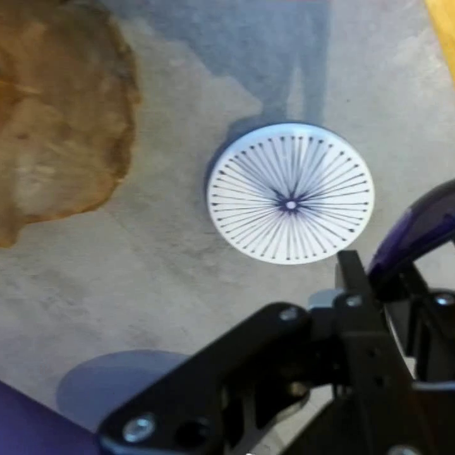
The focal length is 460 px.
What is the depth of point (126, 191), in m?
0.29
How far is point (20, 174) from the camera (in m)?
0.25
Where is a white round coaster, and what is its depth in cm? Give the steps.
Position in the image: (291, 189)
Edge pixels: (205, 193), (374, 193)
Size in pixels = 374 - 205 = 169 px
Real size ≈ 10.3 cm
Distance = focal length · real size / size in pixels = 460 · 10.3 / 169 = 28.0 cm
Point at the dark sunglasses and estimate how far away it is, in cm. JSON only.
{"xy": [447, 215], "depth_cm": 13.1}
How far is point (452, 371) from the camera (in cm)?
10.5
